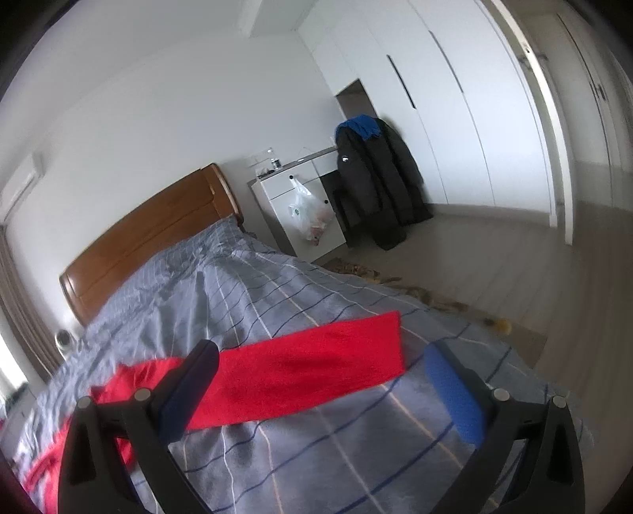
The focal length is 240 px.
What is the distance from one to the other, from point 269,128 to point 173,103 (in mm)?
949

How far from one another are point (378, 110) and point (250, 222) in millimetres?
1461

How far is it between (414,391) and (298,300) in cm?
20.9

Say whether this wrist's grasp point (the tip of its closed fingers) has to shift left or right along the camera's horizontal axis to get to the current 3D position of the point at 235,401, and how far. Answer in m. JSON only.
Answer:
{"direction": "left", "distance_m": 0.086}

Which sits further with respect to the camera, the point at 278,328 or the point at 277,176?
the point at 277,176

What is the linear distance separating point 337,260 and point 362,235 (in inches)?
15.76

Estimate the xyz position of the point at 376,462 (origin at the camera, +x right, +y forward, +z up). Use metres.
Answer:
(0.032, 0.105, -0.111)

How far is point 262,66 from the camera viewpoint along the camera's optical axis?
166.2cm

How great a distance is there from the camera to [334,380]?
0.610 ft

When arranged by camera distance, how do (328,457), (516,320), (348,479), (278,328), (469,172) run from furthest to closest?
1. (469,172)
2. (516,320)
3. (278,328)
4. (328,457)
5. (348,479)

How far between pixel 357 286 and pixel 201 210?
1722 millimetres

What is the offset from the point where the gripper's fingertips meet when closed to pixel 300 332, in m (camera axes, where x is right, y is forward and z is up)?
(-0.022, 0.128, -0.030)

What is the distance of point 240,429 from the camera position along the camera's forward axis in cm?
17.3

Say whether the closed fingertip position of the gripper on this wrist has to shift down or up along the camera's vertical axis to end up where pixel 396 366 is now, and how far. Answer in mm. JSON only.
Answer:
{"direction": "down", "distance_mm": 33}

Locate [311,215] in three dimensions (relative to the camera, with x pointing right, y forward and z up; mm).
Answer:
(-64, 1641, 384)

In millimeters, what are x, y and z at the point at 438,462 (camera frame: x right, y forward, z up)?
(64, 90, -105)

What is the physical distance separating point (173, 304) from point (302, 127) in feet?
6.543

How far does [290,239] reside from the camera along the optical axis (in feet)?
5.550

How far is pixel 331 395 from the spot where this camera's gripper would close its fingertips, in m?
0.074

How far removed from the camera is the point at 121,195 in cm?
143.5

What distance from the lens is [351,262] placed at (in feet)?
5.589

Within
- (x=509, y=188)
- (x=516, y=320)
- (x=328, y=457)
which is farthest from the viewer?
(x=509, y=188)

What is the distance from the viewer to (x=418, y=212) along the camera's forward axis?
1.782 meters

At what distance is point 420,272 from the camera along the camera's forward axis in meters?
1.282

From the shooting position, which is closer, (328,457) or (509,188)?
(328,457)

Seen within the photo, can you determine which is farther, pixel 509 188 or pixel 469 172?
pixel 469 172

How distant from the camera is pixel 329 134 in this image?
2104 millimetres
